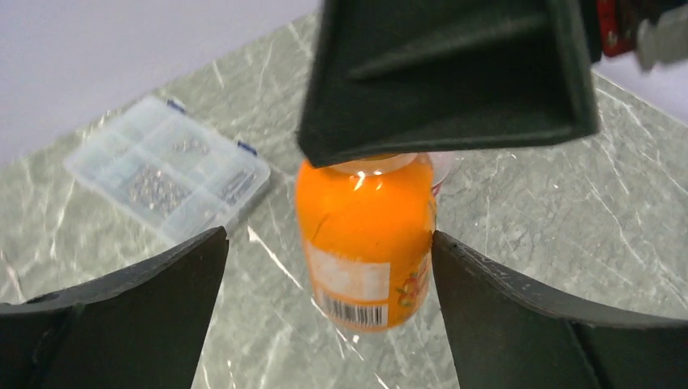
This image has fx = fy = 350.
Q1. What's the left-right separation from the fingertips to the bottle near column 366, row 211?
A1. Right: 1.5 centimetres

